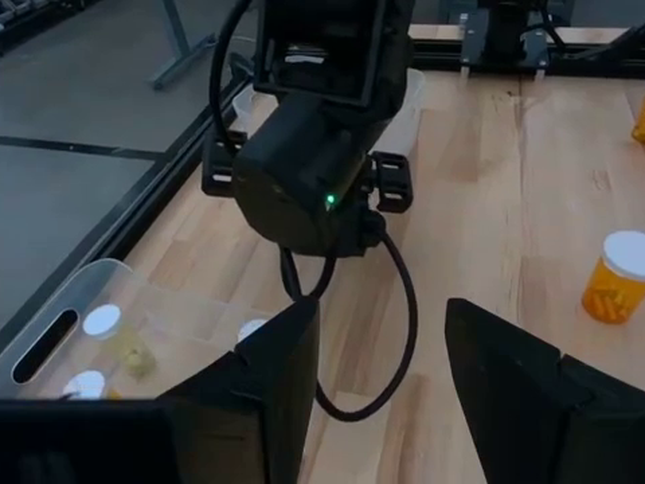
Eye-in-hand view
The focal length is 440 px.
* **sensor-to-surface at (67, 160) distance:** 2.3 meters.
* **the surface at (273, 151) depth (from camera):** 0.2 meters.
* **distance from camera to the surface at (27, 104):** 2.8 meters.
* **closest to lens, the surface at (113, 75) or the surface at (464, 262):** The surface at (464, 262).
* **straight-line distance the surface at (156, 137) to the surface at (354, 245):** 2.3 meters.
